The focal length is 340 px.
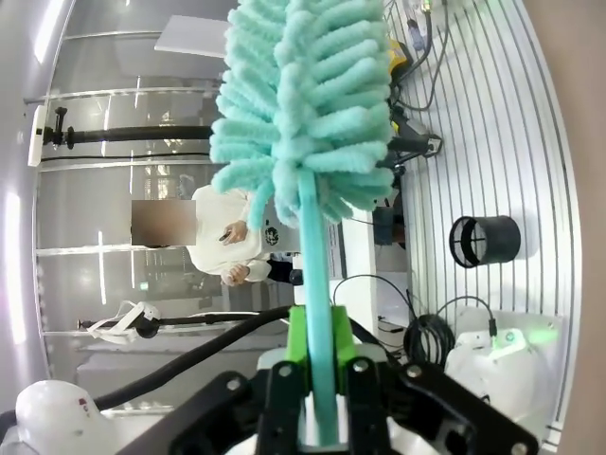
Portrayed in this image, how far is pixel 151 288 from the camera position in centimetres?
236.2

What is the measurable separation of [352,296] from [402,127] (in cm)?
41.6

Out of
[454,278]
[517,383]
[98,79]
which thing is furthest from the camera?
[98,79]

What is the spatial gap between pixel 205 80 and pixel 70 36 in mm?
1302

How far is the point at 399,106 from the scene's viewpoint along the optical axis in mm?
757

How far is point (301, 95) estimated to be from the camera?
13.2 cm

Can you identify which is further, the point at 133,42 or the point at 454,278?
the point at 133,42

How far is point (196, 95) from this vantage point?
2548 mm

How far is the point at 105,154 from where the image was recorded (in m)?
2.172

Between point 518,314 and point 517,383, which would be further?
point 518,314

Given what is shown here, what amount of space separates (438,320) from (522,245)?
260 mm

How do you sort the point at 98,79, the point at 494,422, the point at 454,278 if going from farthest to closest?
the point at 98,79, the point at 454,278, the point at 494,422

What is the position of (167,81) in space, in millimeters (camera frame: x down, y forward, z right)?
(-1239, 2407, -1097)

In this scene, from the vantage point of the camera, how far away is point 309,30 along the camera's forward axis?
0.132 metres

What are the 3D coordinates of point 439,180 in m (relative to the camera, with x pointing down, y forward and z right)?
(-0.113, 0.667, 0.285)

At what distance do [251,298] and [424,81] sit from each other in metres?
2.248

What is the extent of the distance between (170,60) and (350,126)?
292.5cm

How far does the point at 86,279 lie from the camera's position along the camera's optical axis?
2153mm

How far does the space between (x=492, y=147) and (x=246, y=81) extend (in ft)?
1.740

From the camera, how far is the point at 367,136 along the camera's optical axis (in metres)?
0.135

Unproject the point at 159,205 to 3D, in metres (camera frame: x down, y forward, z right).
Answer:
(-0.132, 1.427, -0.642)

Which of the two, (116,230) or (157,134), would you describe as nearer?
(157,134)

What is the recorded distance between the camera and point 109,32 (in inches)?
85.42
